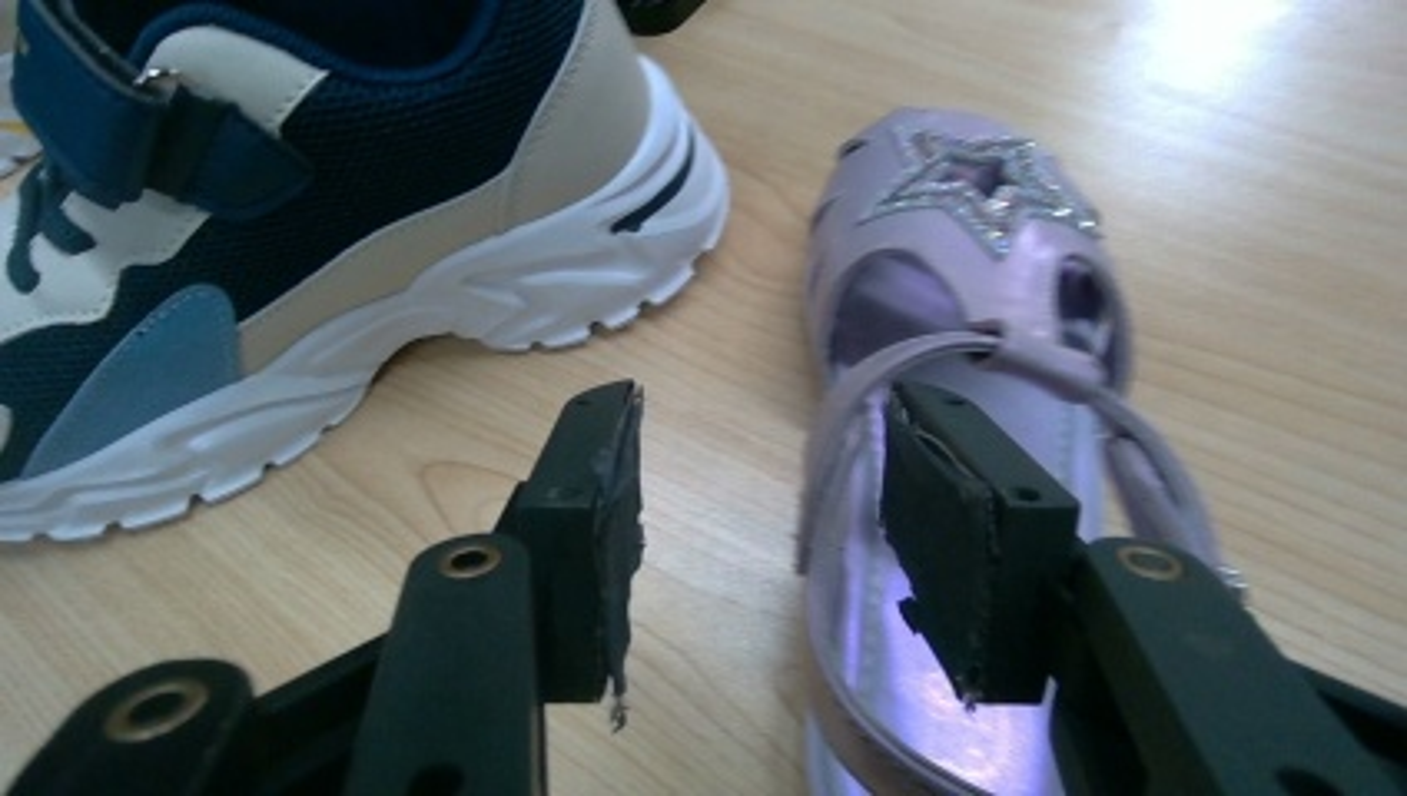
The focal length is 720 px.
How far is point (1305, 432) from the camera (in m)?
0.167
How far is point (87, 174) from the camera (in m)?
0.122
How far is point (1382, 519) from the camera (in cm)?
15.5
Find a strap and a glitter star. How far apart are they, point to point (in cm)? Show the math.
Strap: at (134, 137), depth ~ 12.0 cm
Glitter star: at (980, 177), depth ~ 14.9 cm
Difference across the image ~ 15.3 cm
Depth difference = 14.9 - 12.0 = 2.9 cm
Distance = sqrt(difference across the image**2 + depth difference**2) = sqrt(15.3**2 + 2.9**2) = 15.6 cm
